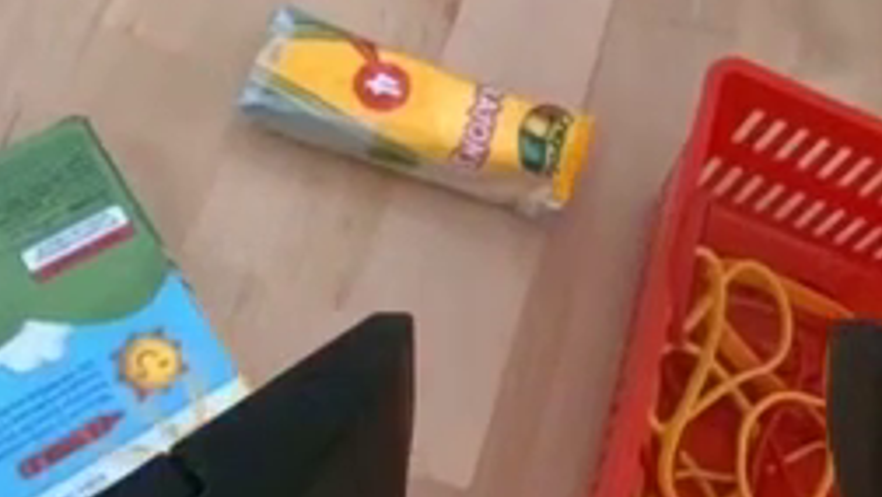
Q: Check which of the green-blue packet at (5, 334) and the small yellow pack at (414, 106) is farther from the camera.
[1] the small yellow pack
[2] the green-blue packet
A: [1]
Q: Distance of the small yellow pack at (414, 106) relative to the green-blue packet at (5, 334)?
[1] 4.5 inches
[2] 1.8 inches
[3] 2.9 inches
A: [1]
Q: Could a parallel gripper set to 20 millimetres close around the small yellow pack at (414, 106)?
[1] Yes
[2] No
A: [2]
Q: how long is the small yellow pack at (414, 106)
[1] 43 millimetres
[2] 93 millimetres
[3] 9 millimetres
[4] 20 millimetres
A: [2]
